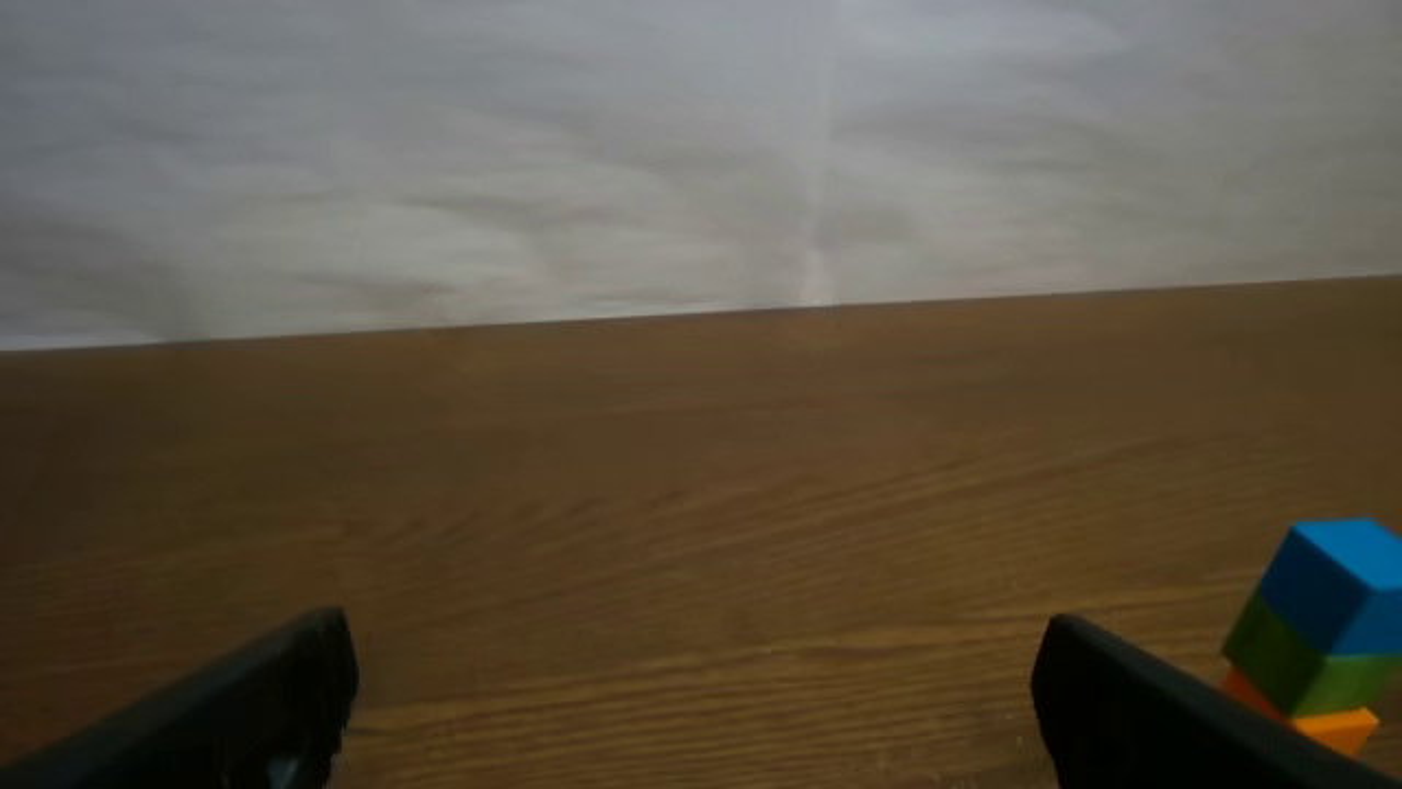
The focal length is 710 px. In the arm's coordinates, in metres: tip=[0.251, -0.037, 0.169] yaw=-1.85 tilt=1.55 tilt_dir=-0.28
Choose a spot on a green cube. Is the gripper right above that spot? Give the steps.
Green cube: at (1291, 649)
Where the gripper would land: below the image
Error right in the image ≈ 0.184 m
Error up in the image ≈ 0.101 m
Image right, in the arm's axes = (cos(yaw), sin(yaw)) = (cos(-1.85), sin(-1.85)) = (-0.276, -0.961)
Image up, in the arm's axes = (-sin(yaw), cos(yaw)) = (0.961, -0.276)
Move = error right × image right + error up × image up = 0.184 × (-0.276, -0.961) + 0.101 × (0.961, -0.276) = (0.046, -0.205) m
New position = tip + move = (0.251, -0.037) + (0.046, -0.205) = (0.297, -0.242) m
Distance to move = √(0.046² + (-0.205)²) = 0.210 m
Lined up (within 0.02 m)? 0.210 ≥ 0.02, so no
